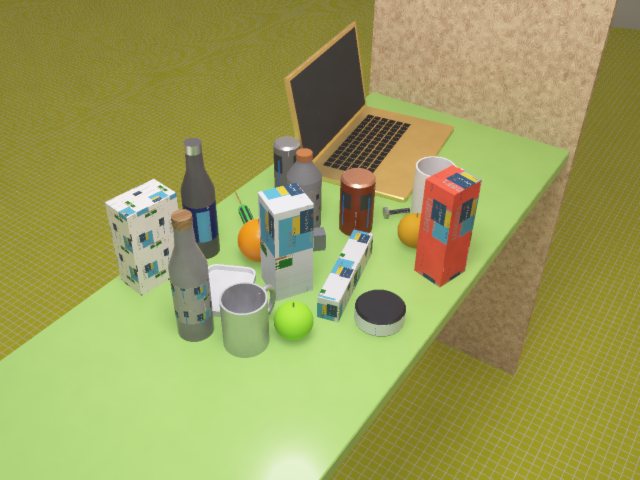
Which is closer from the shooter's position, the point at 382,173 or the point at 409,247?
the point at 409,247

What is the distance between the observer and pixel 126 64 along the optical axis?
12.479 feet

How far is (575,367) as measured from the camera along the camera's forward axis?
2131mm

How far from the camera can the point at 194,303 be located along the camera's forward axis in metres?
1.089

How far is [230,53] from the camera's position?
394.0 centimetres

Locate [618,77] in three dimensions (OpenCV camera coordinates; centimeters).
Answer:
(159.6, -86.9, 376.7)

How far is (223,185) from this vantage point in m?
2.887

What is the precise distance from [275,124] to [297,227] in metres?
2.228

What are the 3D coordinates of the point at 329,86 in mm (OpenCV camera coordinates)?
(21, -344, 1579)

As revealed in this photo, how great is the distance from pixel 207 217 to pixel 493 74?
31.57 inches

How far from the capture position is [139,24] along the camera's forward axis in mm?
4261

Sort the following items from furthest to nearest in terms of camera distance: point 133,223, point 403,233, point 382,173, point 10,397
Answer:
point 382,173, point 403,233, point 133,223, point 10,397

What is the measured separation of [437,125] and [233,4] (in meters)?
3.229

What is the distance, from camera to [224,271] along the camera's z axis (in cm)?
127.4

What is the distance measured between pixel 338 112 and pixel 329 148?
0.094m

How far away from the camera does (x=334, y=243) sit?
1.349 metres

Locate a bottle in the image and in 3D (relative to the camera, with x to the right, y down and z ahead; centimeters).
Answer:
(200, 199), at (-20.8, -7.0, 122.4)

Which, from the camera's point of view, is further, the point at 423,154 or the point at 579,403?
the point at 579,403
